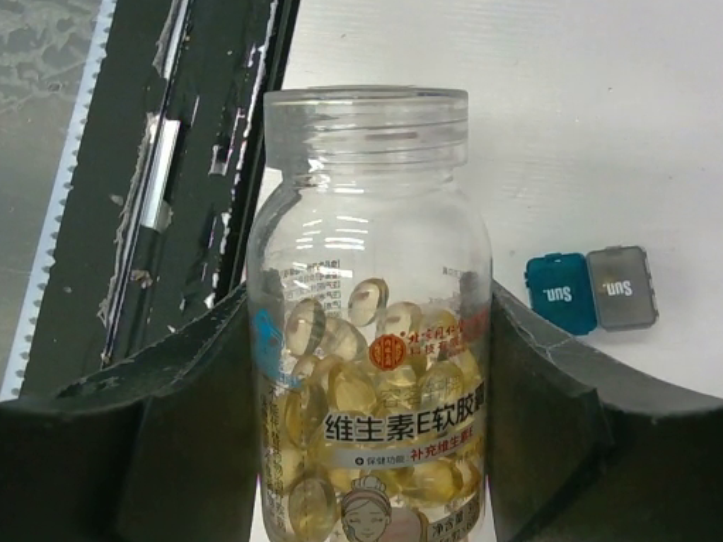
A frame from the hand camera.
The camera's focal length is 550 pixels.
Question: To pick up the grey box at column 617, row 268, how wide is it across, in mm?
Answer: About 28 millimeters.

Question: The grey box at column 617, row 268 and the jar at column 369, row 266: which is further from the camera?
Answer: The grey box.

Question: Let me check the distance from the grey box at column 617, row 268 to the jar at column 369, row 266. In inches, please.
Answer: About 8.2 inches.

